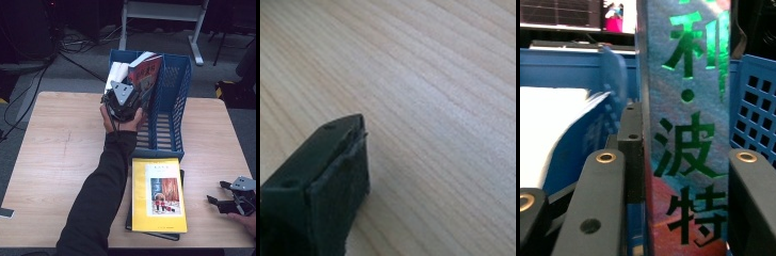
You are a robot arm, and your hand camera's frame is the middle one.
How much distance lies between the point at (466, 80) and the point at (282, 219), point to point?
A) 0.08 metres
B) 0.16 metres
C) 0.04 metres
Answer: A) 0.08 metres
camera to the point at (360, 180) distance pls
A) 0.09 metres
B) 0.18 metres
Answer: A) 0.09 metres
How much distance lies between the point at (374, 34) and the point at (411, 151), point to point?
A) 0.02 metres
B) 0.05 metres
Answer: B) 0.05 metres
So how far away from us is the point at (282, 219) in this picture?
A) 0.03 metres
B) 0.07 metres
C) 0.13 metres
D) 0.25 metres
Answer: B) 0.07 metres
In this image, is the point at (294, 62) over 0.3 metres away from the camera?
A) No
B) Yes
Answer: A) No
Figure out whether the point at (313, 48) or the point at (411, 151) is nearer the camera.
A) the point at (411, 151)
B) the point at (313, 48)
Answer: A) the point at (411, 151)
